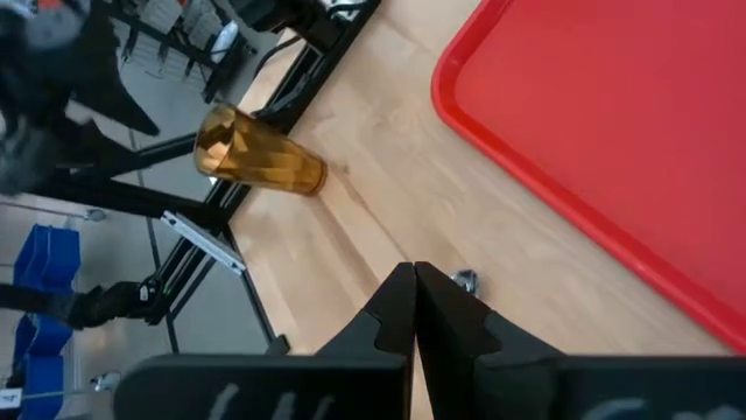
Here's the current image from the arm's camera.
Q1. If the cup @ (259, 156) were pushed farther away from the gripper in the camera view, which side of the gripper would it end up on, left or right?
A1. left

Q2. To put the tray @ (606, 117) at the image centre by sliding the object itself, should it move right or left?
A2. left

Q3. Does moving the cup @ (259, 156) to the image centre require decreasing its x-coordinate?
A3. no

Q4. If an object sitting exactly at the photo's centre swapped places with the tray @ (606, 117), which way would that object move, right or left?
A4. right

